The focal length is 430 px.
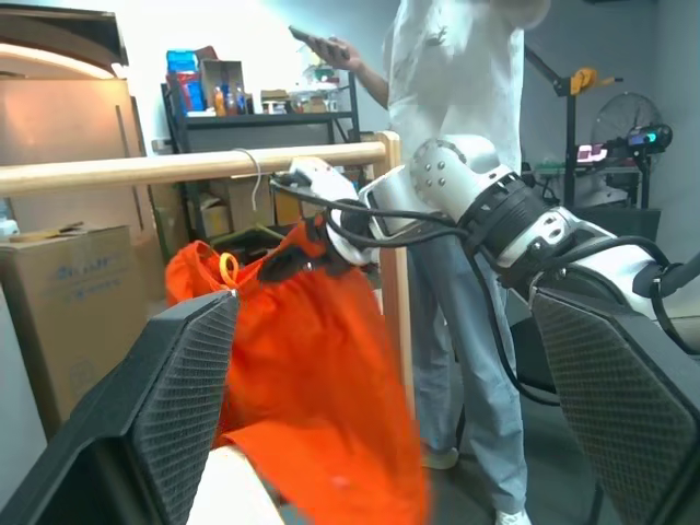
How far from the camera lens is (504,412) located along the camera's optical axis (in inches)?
37.92

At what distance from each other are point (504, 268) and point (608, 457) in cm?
24.9

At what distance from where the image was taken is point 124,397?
0.062 metres

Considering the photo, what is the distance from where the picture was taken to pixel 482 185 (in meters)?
0.318

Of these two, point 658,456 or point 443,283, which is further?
point 443,283

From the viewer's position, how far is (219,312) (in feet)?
0.303

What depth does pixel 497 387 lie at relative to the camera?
3.130 ft

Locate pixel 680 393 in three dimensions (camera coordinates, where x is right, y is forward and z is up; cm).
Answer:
(4.7, 6.1, -1.9)

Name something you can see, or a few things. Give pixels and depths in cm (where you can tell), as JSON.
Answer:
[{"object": "thin wire hook", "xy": [258, 181]}, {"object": "wooden rail", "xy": [187, 166]}, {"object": "person", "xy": [459, 98], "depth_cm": 89.6}, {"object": "shorts", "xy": [318, 362]}]

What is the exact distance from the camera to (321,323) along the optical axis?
1.577 feet

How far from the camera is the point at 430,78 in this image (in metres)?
0.902

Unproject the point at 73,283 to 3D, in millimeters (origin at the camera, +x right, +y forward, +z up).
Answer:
(-602, 914, -47)

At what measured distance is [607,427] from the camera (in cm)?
7.5

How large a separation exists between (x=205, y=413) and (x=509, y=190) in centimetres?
28.1

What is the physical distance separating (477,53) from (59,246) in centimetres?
95.3

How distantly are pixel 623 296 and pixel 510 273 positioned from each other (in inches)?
2.94

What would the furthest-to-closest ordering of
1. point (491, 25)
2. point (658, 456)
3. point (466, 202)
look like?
point (491, 25)
point (466, 202)
point (658, 456)

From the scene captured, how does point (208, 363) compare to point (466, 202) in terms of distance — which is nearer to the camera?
point (208, 363)
